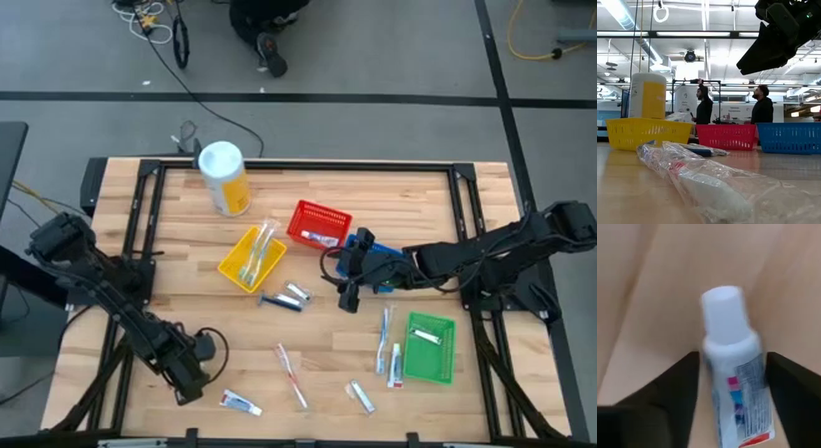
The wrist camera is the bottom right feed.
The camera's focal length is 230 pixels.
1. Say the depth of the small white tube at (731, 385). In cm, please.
9.4
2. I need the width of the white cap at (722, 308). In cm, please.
1.7
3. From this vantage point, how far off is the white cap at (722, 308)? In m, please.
0.087
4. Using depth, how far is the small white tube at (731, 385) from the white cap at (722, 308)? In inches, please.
1.3
